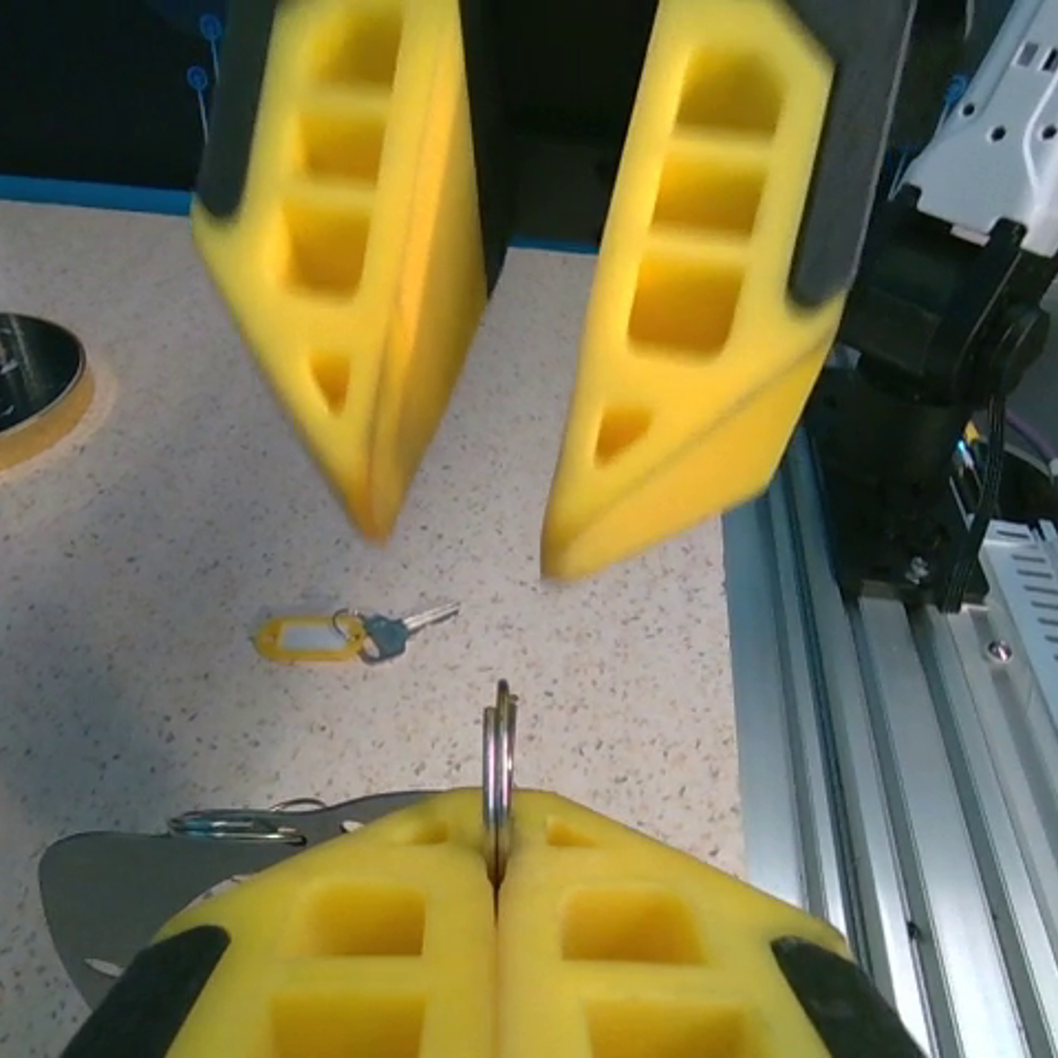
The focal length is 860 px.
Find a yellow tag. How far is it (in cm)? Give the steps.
Position in the image: (318, 638)
Edge pixels: (256, 639), (364, 635)
Span in pixels = √((364 - 256)² + (639 - 635)²) = 108 px
Physical span ≈ 4.8 cm
Distance from the camera = focal length · physical span / span in pixels = 860 · 4.8 / 108 = 38.2 cm
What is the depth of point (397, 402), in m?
0.096
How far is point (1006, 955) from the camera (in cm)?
29.3
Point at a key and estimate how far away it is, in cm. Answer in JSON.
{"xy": [386, 633], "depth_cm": 38.6}
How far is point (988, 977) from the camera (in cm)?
28.5
